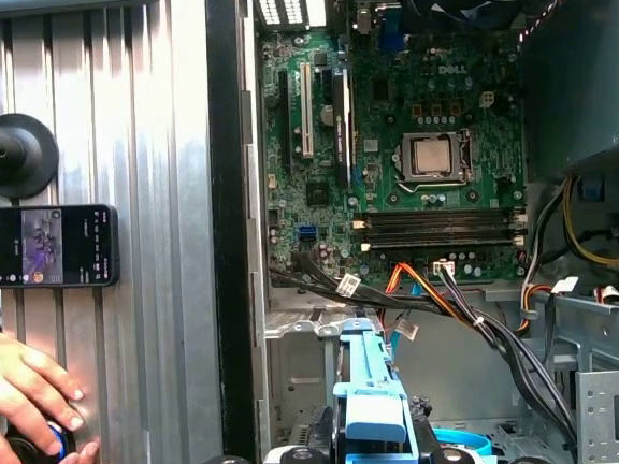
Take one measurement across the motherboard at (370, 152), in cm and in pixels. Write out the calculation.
True size ~ 24.3 cm
Edges: (264, 156), (521, 148)
Size in the image = sqrt((521 - 264)**2 + (156 - 148)**2) = 257 px
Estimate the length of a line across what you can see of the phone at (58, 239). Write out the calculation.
True size ~ 7.8 cm
Edges: (57, 207), (60, 287)
Size in the image = sqrt((60 - 57)**2 + (287 - 207)**2) = 80 px
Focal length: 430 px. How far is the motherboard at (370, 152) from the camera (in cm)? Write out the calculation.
Depth = focal length * true size / size in the image = 430 * 24.3 / 257 = 40.7 cm
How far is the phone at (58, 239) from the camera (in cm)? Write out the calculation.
Depth = focal length * true size / size in the image = 430 * 7.8 / 80 = 41.9 cm
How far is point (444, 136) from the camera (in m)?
0.396
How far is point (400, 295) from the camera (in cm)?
34.6
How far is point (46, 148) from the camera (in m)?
0.413
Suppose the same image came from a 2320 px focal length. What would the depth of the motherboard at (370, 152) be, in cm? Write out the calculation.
Depth = focal length * true size / size in the image = 2320 * 24.3 / 257 = 219.4 cm
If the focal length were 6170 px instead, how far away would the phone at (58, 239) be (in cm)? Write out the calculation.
Depth = focal length * true size / size in the image = 6170 * 7.8 / 80 = 601.6 cm
